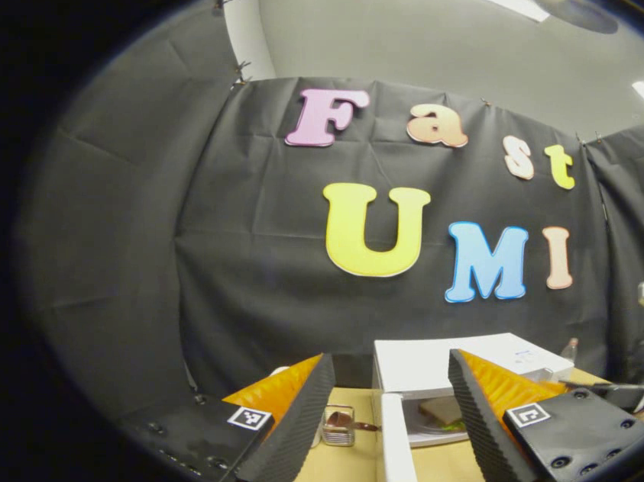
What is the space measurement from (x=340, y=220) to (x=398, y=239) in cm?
20.0

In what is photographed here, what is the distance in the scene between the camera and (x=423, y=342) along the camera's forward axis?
1.811 ft

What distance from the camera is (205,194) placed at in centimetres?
78.4

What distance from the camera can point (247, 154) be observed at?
2.718 ft

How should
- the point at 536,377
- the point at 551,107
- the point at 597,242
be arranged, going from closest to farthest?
the point at 536,377, the point at 597,242, the point at 551,107

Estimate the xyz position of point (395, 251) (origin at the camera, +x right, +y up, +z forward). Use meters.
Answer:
(0.231, -0.037, 0.747)

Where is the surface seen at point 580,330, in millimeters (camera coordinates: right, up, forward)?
(1128, -487, 556)

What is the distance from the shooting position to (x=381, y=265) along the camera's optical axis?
74.0 cm

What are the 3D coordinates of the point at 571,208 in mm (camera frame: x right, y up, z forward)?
(1167, 199, 703)

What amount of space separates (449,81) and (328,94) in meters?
1.542

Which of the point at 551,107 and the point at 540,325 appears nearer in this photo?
the point at 540,325

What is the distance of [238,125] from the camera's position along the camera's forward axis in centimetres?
86.0

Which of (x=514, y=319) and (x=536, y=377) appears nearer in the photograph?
(x=536, y=377)

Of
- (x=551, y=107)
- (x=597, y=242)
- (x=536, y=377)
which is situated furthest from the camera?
(x=551, y=107)

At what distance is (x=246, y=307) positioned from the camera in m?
0.715

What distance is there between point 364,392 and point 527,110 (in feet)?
8.605

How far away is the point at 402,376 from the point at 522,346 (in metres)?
0.344

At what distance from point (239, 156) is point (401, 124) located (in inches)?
25.10

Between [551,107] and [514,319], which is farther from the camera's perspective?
[551,107]

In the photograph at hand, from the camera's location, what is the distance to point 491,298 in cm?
69.3

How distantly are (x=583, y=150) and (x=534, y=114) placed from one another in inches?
39.14

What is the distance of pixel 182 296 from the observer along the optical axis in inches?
28.40

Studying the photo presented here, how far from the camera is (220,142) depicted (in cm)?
82.6
